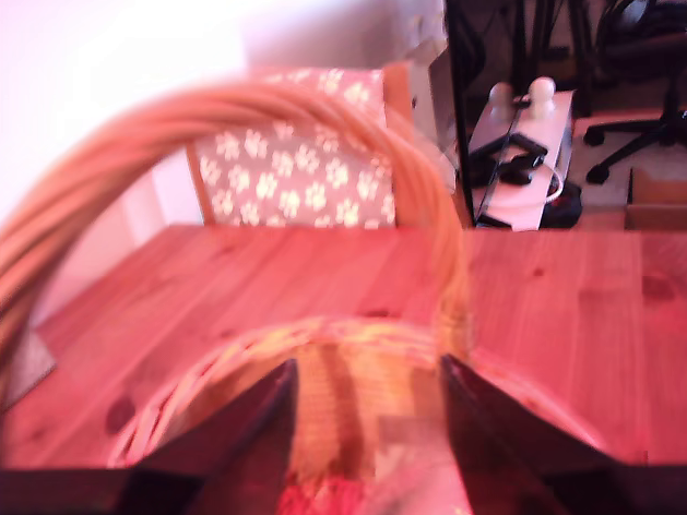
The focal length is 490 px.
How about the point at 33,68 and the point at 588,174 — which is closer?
the point at 33,68

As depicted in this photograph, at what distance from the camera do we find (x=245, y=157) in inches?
25.04

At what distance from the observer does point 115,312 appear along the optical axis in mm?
561

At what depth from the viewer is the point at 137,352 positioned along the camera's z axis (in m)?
0.49

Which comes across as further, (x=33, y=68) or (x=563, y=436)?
(x=33, y=68)

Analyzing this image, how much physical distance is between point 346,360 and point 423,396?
45 mm

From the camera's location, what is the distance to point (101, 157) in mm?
107

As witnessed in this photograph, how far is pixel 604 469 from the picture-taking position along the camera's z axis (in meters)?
0.06

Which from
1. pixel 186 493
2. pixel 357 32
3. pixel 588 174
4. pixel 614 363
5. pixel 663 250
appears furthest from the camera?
pixel 588 174

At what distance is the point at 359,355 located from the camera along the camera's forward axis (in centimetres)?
25.4

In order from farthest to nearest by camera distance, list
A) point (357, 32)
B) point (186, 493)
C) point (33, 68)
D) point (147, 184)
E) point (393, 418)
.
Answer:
point (357, 32) > point (147, 184) > point (33, 68) > point (393, 418) > point (186, 493)

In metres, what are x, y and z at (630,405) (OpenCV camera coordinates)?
(0.185, 0.095, 0.315)

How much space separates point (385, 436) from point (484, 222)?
3.346 ft

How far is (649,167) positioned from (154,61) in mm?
1626

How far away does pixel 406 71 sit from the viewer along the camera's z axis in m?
0.50

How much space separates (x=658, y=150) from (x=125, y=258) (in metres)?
1.81

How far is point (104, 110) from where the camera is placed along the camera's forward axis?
63.8cm

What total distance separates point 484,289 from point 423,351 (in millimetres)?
235

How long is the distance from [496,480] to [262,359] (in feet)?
0.60

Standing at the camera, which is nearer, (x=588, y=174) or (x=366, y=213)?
(x=366, y=213)

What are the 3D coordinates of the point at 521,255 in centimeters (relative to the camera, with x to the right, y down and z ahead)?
(17.1, -0.2, 47.4)

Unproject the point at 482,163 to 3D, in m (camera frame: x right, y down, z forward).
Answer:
(0.402, -0.274, 1.431)

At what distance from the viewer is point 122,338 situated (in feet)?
1.68
